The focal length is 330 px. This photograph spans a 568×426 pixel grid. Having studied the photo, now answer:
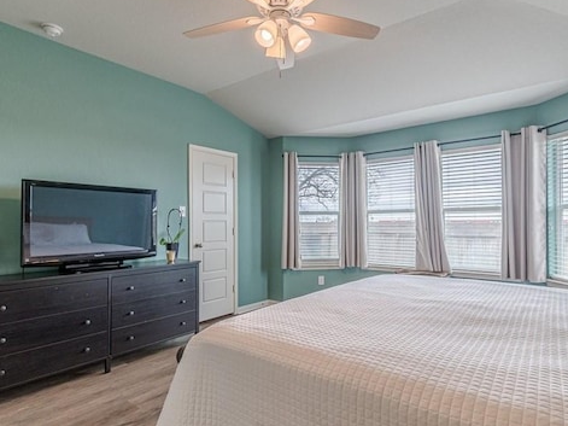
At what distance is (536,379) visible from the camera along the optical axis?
892 millimetres

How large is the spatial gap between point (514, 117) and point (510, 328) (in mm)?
2952

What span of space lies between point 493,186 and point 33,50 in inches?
176

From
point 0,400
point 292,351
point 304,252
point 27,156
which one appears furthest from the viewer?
point 304,252

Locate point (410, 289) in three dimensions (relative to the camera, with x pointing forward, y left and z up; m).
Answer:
(2.26, -0.89, -0.53)

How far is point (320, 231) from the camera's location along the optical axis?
4679 millimetres

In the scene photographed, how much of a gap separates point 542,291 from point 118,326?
3.14m

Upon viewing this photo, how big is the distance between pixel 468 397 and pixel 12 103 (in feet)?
11.4

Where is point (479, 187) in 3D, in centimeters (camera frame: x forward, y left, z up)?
(364, -223, 29)

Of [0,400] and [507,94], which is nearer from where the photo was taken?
[0,400]

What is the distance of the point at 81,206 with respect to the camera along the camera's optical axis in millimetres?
2834

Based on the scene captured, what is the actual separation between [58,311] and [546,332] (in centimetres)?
297

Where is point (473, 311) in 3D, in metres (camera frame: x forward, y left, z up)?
(1.63, -0.98, -0.51)

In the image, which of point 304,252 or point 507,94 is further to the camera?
point 304,252

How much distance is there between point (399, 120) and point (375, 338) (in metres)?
3.21

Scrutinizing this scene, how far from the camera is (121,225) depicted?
10.1ft

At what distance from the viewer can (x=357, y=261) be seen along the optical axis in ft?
14.5

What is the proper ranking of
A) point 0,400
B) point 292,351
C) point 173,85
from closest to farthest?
point 292,351
point 0,400
point 173,85

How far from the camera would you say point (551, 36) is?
2.29 m

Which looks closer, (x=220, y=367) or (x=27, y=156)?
(x=220, y=367)

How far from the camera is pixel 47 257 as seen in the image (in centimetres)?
262

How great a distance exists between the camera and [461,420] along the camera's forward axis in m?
0.81

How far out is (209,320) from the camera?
4074mm
